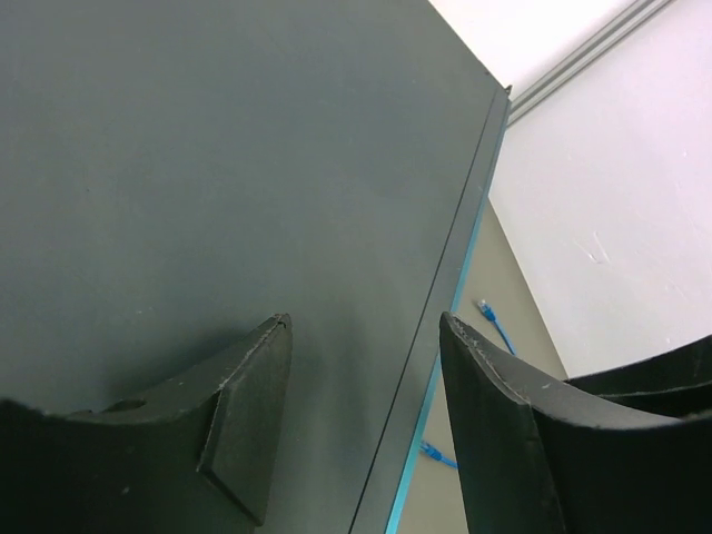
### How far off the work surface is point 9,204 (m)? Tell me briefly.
It's 0.000 m up.

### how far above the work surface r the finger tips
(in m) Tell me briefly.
The drop is 0.032 m.

